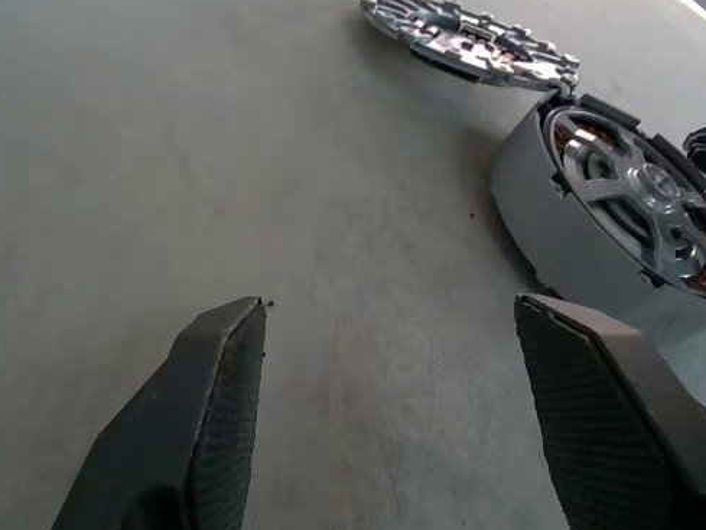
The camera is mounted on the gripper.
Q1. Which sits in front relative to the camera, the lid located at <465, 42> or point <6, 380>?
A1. point <6, 380>

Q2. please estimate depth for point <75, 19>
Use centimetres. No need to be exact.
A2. roughly 15 centimetres

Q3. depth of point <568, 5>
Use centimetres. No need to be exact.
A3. roughly 34 centimetres

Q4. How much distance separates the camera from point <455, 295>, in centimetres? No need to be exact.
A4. roughly 15 centimetres

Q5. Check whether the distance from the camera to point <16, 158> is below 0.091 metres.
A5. no

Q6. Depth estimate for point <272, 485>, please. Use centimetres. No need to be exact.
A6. roughly 10 centimetres

